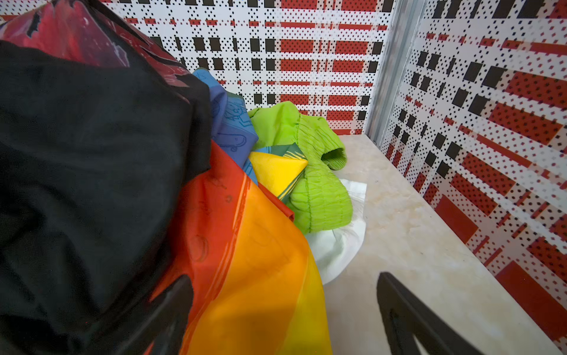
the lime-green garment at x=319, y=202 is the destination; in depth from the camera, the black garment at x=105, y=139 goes farther
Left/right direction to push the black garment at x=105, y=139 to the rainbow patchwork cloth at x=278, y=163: right.
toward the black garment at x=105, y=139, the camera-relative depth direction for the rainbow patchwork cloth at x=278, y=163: closer
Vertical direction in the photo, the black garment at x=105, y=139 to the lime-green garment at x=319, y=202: down.
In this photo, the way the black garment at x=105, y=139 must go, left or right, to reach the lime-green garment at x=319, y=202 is right.
